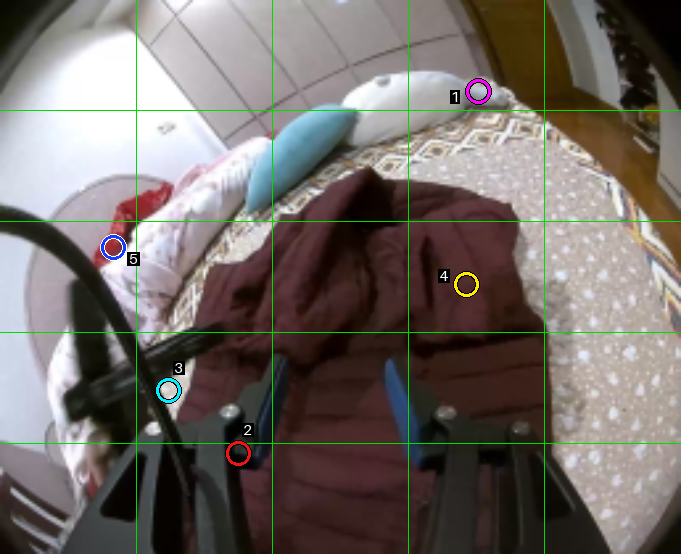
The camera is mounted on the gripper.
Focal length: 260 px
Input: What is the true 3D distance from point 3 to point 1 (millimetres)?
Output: 1055
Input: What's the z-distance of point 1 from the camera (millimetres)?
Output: 472
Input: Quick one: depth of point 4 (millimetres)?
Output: 218
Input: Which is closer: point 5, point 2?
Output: point 2
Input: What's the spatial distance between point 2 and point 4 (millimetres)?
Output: 221
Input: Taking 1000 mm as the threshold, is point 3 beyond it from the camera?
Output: No.
